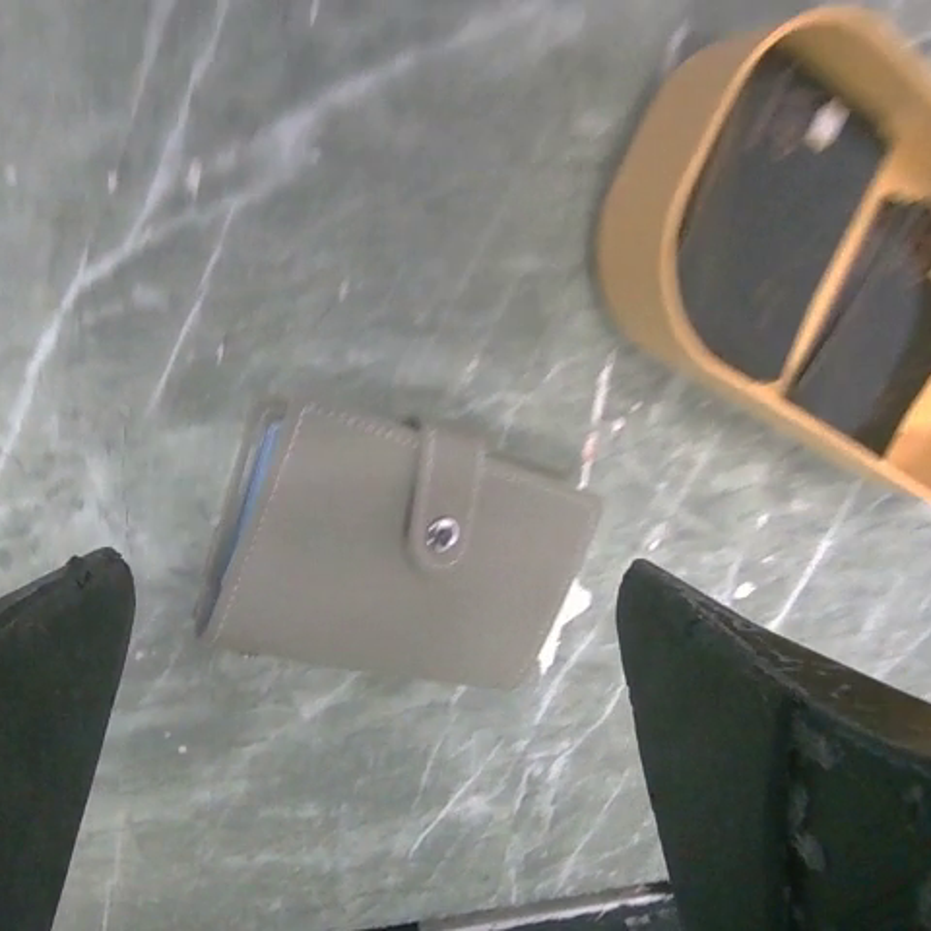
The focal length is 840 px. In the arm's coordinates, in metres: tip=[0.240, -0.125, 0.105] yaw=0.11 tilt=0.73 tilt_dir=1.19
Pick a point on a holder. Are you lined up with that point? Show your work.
Holder: pixel (394, 549)
Spot straight below the gripper: (269, 462)
Gap right in the picture ≈ 0.035 m
Gap up in the picture ≈ -0.028 m
Picture right, in the arm's axes = (cos(yaw), sin(yaw)) = (cos(0.11), sin(0.11)) = (0.994, 0.110)
Picture up, in the arm's axes = (-sin(yaw), cos(yaw)) = (-0.110, 0.994)
Move = gap right × picture right + gap up × picture up = 0.035 × (0.994, 0.110) + (-0.028) × (-0.110, 0.994) = (0.038, -0.024) m
New position = tip + move = (0.240, -0.125) + (0.038, -0.024) = (0.278, -0.149) m
Distance to move = √(0.038² + (-0.024)²) = 0.045 m
Lined up (within 0.02 m)? 0.045 ≥ 0.02, so no
